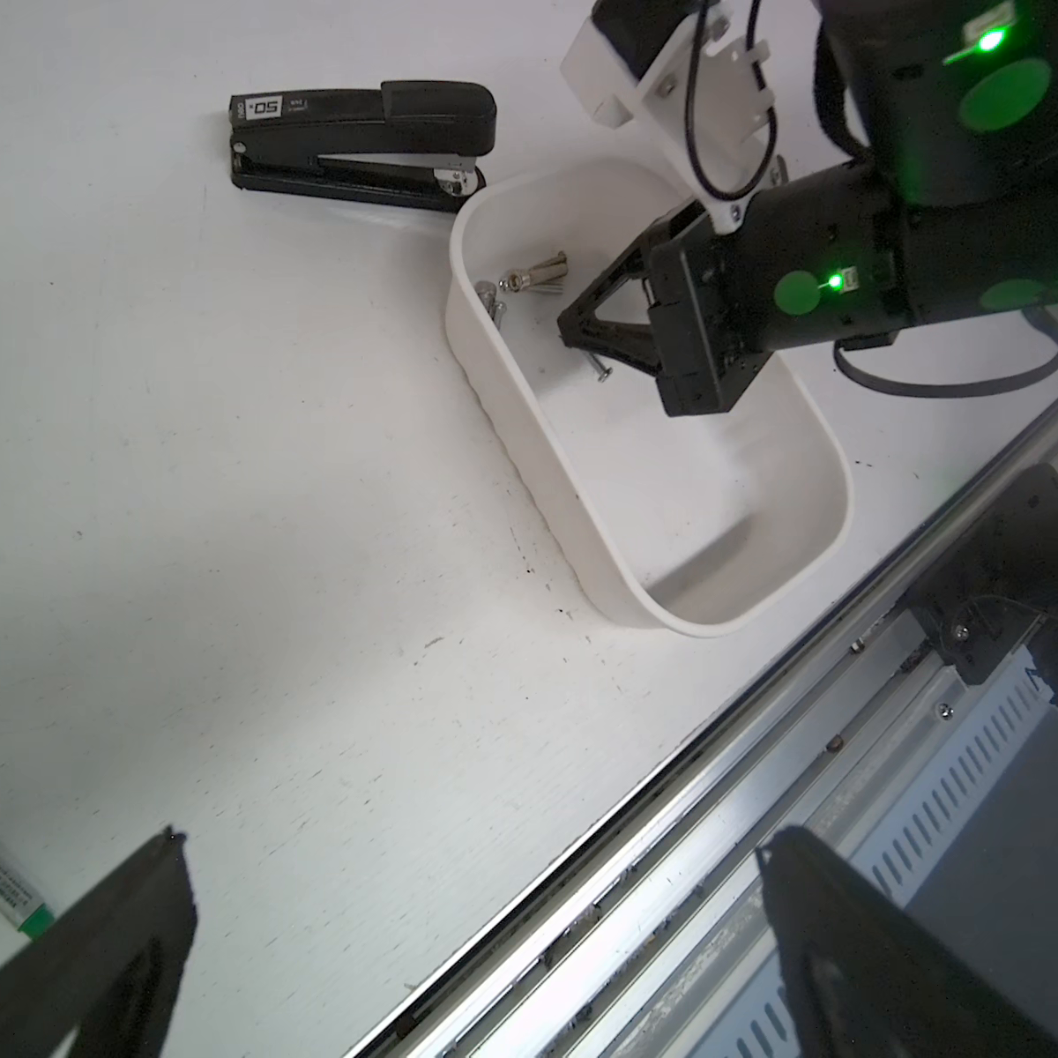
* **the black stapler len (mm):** 146
